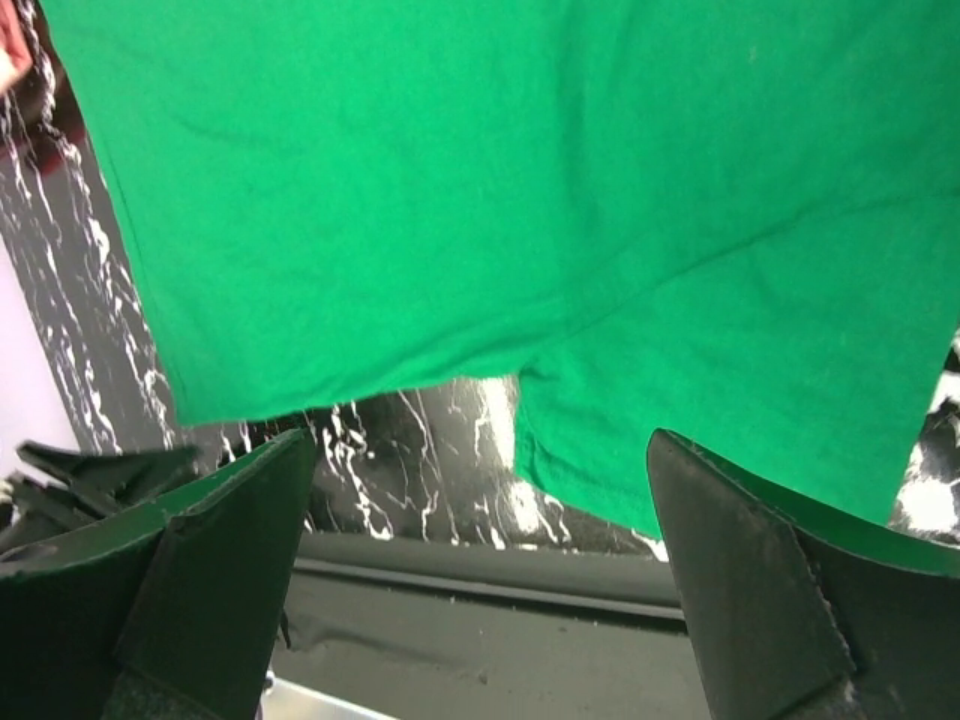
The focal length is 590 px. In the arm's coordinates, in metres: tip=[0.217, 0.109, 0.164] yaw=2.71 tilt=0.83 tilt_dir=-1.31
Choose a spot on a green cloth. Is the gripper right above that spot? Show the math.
Green cloth: at (675, 210)
Where the gripper would land: (673, 336)
Gap right in the image ≈ -0.001 m
Gap up in the image ≈ 0.056 m
Image right, in the arm's axes = (cos(yaw), sin(yaw)) = (cos(2.71), sin(2.71)) = (-0.908, 0.418)
Image up, in the arm's axes = (-sin(yaw), cos(yaw)) = (-0.418, -0.908)
Move = gap right × image right + gap up × image up = -0.001 × (-0.908, 0.418) + 0.056 × (-0.418, -0.908) = (-0.022, -0.051) m
Goal = tip + move = (0.217, 0.109) + (-0.022, -0.051) = (0.195, 0.058) m
Length of the move = √((-0.022)² + (-0.051)²) = 0.056 m
Lined up (within 0.02 m)? 0.056 ≥ 0.02, so no
